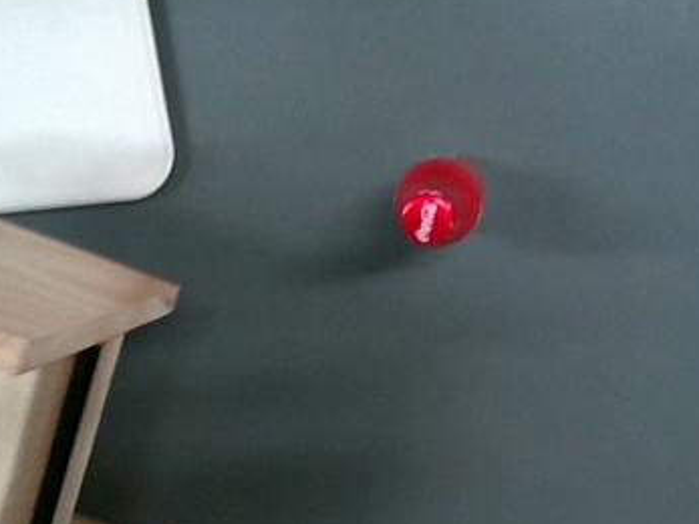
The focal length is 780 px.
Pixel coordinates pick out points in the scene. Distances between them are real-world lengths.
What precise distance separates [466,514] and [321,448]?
0.13 m

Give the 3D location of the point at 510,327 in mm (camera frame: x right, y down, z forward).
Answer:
(123, 50, 580)

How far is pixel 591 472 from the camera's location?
1.925 ft

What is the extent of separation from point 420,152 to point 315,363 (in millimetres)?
180

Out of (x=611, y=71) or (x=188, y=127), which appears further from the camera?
(x=188, y=127)

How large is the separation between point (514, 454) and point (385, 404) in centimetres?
11.0

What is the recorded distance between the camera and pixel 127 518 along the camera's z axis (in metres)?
0.65

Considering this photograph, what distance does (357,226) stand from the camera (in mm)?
587

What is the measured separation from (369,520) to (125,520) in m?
0.20

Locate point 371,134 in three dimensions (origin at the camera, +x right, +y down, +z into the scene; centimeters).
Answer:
(1.8, -9.2, 57.6)

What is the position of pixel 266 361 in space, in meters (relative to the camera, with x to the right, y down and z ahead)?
(-0.063, 0.079, 0.613)

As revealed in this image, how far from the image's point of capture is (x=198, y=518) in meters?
0.64

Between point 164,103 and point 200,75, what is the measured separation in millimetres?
34

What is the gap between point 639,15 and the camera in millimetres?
536

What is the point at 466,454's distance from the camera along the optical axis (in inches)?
23.62

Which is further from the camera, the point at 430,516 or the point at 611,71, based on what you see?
the point at 430,516

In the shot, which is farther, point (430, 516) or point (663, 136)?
point (430, 516)

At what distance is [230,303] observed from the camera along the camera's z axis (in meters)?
0.61

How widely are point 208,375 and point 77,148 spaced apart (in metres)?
0.20

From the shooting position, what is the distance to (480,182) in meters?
0.56

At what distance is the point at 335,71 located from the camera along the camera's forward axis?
0.57m
